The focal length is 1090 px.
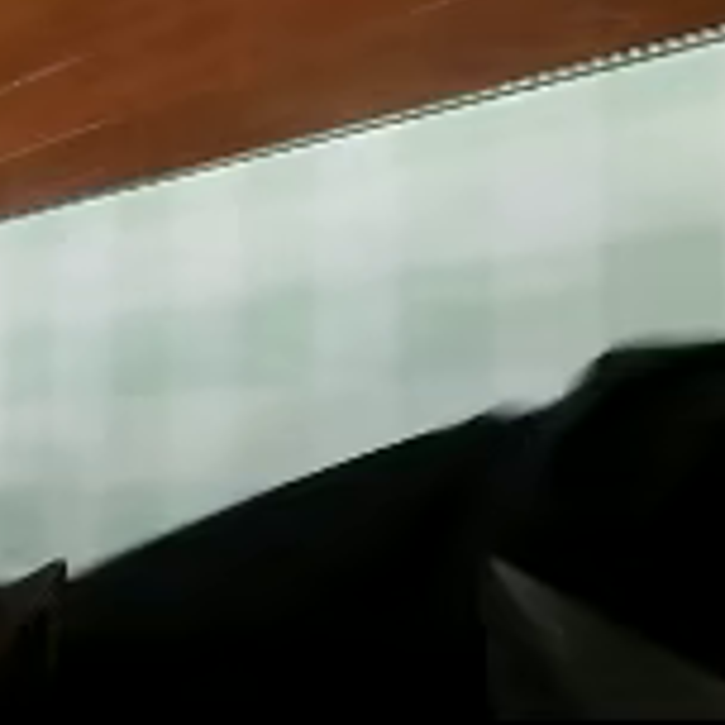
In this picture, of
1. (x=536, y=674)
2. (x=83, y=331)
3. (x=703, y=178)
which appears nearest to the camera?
(x=536, y=674)

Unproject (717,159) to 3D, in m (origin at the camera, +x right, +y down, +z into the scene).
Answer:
(0.107, -0.062, 0.345)

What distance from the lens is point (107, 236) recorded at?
1.639 feet

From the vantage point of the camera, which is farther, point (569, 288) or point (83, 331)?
point (83, 331)

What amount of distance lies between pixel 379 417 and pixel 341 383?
2.2cm

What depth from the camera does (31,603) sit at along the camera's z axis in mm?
169

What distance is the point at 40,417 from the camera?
0.506 metres

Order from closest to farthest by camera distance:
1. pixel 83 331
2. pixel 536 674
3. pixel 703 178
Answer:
pixel 536 674 < pixel 703 178 < pixel 83 331

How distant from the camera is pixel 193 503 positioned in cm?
44.3

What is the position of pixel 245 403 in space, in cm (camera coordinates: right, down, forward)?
(-4.7, 1.6, 43.5)

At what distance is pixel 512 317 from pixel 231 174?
0.152 meters

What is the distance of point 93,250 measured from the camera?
50.4 centimetres

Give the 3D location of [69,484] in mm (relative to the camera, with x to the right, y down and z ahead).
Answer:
(-133, 56, 488)

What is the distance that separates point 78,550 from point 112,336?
98mm

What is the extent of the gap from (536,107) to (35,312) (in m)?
0.266

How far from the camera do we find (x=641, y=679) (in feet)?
0.475

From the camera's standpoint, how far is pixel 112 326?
489 millimetres

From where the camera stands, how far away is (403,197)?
0.409 metres

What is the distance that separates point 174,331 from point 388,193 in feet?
0.381

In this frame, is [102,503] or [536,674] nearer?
[536,674]

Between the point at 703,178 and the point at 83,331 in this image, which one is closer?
the point at 703,178

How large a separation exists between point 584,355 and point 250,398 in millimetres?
139

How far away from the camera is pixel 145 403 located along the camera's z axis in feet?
1.532
